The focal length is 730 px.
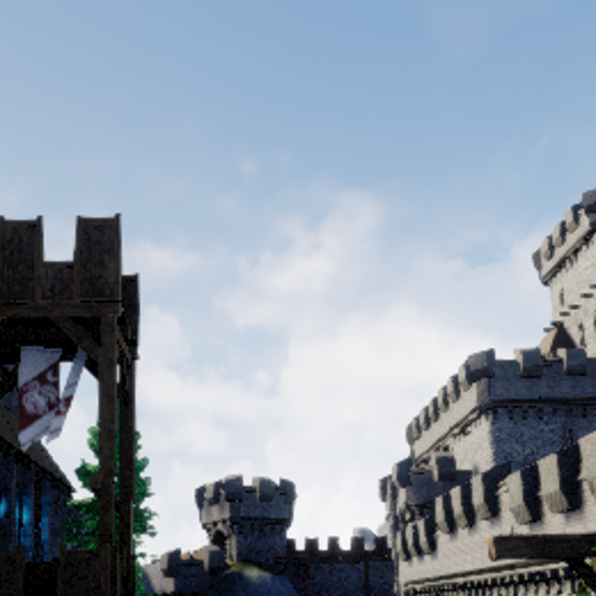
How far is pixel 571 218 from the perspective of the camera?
6562 cm

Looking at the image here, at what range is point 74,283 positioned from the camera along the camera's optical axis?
1767 centimetres

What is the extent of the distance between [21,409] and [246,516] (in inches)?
1601

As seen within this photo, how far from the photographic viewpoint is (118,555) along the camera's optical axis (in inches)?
607

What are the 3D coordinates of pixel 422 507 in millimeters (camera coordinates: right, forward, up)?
(9220, 53067, -15623)

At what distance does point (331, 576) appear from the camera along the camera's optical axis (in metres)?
58.9

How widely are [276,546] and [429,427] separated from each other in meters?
16.8

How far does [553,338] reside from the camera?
218 ft

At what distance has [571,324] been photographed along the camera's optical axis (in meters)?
66.5

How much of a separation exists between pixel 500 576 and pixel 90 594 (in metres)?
19.4

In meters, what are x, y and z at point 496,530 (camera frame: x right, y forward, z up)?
(8.02, 29.07, -9.48)

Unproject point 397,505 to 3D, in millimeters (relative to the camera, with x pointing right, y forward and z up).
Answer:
(7789, 56066, -16347)

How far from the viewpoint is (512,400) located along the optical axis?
165 feet

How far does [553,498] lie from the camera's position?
2311 centimetres

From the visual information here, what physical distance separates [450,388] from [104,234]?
41912mm

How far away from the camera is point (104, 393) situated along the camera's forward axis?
1665 cm
